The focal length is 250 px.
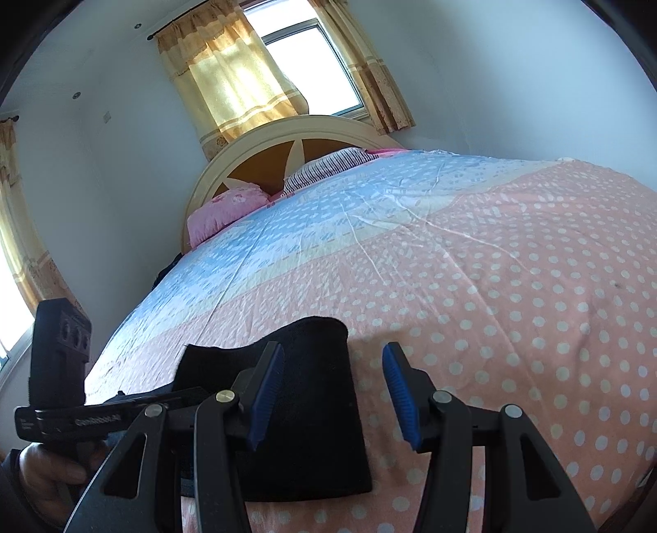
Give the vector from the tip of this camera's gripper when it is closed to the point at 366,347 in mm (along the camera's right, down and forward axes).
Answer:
(28, 17, 74)

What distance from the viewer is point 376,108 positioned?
149.4 cm

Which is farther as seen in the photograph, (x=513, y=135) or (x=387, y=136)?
(x=387, y=136)

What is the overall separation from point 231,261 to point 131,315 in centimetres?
76.6

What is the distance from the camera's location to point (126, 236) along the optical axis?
5.779 ft

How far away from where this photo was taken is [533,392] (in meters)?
0.105

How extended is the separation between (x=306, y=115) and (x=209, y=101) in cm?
78.7

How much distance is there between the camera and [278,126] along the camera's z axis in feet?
5.072

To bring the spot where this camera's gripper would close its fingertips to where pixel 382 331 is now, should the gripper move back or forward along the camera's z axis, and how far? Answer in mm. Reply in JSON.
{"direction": "forward", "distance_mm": 80}

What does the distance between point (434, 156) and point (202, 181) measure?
5.455ft

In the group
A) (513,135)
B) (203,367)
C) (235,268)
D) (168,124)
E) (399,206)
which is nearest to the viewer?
(203,367)

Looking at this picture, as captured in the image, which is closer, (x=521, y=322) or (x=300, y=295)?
(x=521, y=322)

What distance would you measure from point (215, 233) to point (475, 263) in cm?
152.2

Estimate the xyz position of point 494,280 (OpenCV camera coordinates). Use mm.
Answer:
(145, -2, 190)

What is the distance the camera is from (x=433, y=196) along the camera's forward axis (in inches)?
18.11

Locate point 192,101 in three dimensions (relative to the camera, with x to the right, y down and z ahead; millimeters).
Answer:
(-1077, -1413, 1362)

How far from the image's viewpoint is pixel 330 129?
5.211 ft

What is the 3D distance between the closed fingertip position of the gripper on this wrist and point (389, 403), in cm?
6.3

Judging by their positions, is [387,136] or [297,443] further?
[387,136]

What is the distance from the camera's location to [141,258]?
1.900 m

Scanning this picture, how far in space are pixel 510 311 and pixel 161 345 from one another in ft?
1.932

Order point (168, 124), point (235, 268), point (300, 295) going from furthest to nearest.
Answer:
1. point (168, 124)
2. point (235, 268)
3. point (300, 295)

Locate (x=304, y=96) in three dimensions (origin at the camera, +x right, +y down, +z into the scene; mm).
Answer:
(-208, -1457, 1570)

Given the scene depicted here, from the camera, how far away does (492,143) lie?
133.7 centimetres

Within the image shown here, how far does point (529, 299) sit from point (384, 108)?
187.3 centimetres

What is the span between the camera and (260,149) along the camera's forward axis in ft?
5.312

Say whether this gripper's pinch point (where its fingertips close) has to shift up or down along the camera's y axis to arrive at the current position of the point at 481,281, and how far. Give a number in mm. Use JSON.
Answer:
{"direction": "up", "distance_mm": 38}
